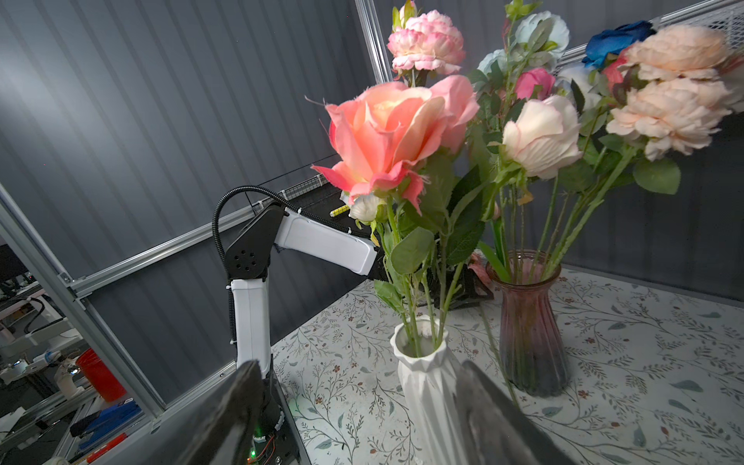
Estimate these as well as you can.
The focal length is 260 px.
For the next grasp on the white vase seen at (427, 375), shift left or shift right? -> right
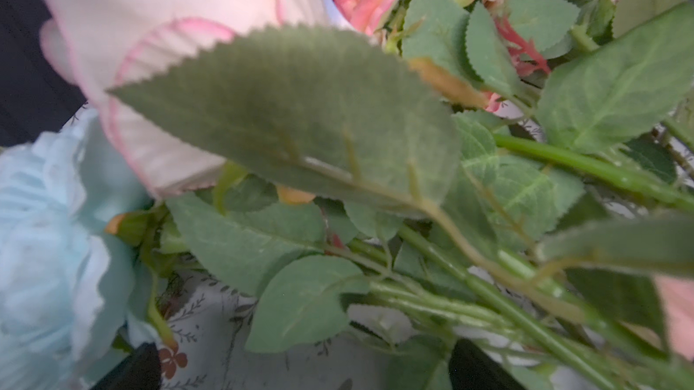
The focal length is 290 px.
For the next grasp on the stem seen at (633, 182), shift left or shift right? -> right
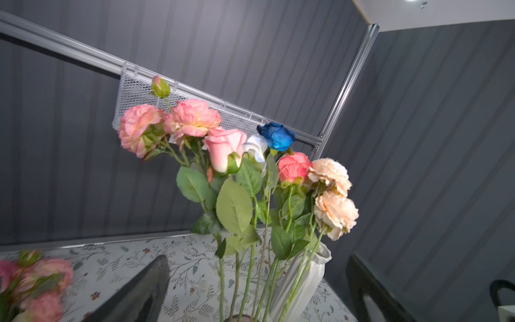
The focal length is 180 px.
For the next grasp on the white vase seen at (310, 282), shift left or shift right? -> right
